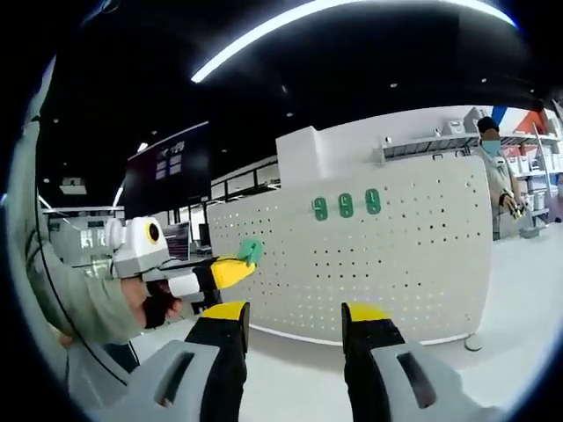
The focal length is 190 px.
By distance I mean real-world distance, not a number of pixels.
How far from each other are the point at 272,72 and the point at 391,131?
1896 millimetres

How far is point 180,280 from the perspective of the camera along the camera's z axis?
0.155 m

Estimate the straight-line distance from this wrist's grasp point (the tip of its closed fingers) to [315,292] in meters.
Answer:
0.269

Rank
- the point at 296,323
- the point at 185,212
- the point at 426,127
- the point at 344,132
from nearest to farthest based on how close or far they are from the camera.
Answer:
the point at 296,323, the point at 426,127, the point at 344,132, the point at 185,212

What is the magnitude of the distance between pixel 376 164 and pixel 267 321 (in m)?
2.643

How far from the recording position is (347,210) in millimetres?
333

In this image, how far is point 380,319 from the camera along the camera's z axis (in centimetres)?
7.3

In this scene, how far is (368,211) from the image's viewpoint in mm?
314

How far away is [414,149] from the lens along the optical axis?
2.019m

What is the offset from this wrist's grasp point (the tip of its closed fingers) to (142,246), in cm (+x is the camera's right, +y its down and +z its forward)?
(-17.6, -2.1, 3.1)

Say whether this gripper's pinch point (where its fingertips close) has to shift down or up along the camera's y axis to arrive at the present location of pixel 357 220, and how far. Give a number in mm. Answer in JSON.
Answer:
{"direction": "up", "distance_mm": 47}

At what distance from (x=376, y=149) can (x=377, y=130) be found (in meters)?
0.316

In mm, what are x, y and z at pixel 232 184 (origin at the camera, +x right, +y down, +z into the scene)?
(-1517, -831, 4680)

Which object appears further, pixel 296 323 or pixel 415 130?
pixel 415 130

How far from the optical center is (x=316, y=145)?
2782 mm

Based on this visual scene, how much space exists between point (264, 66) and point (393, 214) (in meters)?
2.275

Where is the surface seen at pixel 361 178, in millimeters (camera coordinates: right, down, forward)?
(128, -69, 318)

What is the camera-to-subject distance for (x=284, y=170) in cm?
304.4

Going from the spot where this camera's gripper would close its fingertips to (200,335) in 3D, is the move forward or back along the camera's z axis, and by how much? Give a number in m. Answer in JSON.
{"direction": "back", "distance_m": 0.068}

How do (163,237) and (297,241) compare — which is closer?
(163,237)

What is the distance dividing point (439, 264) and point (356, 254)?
0.541 feet

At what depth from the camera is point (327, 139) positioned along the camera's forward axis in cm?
287.6

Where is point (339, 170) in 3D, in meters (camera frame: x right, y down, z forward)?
(0.771, -0.716, 2.788)

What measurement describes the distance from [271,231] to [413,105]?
3.066 m

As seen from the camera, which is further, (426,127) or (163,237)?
(426,127)

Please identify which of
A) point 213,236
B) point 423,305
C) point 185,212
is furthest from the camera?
point 185,212

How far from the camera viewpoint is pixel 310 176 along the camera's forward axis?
281.1 cm
